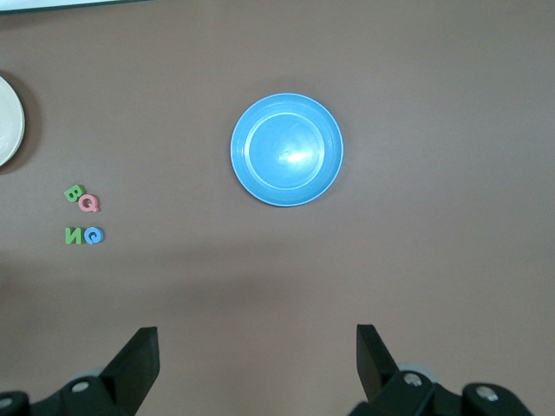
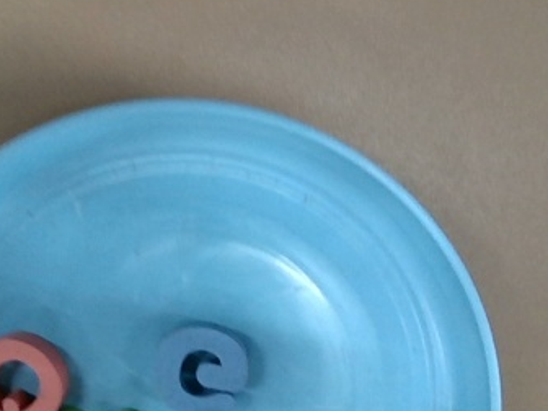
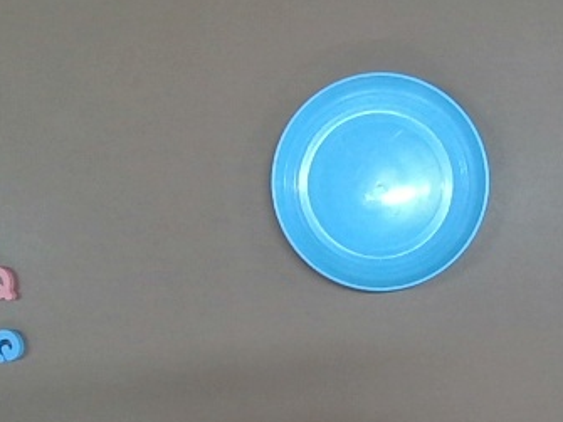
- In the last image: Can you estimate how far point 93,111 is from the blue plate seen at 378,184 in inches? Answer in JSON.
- {"value_in": 11.2}
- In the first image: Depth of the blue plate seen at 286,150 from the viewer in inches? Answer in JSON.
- {"value_in": 23.7}
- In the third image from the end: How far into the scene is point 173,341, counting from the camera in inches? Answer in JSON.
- {"value_in": 25.1}
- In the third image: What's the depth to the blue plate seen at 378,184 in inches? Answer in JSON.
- {"value_in": 23.9}
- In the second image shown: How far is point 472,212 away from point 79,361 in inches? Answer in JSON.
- {"value_in": 5.5}
